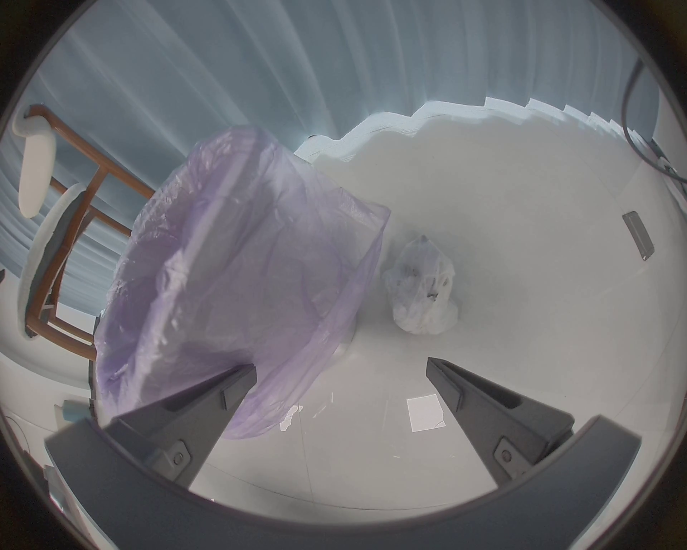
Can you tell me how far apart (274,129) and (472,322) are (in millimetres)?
591

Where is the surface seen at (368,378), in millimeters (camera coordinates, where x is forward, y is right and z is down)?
(225, 35, 137)

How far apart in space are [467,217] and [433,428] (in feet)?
1.023

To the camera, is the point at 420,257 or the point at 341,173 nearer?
the point at 420,257

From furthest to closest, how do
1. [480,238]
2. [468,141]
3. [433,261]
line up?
[468,141], [480,238], [433,261]

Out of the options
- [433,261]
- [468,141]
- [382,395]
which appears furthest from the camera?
[468,141]

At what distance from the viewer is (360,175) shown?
386 millimetres

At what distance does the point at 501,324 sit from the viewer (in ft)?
0.624

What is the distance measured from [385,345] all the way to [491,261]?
7.77 inches

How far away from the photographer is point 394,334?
0.237 metres

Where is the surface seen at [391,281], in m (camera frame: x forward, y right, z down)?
(0.231, 0.063, 0.008)

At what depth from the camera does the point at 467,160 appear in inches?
12.07

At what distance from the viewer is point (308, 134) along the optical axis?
1.542 feet

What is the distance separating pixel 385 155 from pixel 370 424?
1.701ft

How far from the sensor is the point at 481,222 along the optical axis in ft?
0.824

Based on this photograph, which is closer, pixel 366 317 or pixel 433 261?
pixel 433 261

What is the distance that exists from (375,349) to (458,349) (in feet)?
0.354

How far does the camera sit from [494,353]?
0.595ft

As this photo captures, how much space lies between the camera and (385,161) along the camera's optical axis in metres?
0.380

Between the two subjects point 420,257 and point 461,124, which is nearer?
point 420,257

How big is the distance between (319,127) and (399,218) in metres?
0.367

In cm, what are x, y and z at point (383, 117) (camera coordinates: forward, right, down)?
(43.7, 12.2, -46.2)

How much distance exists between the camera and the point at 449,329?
0.214 meters
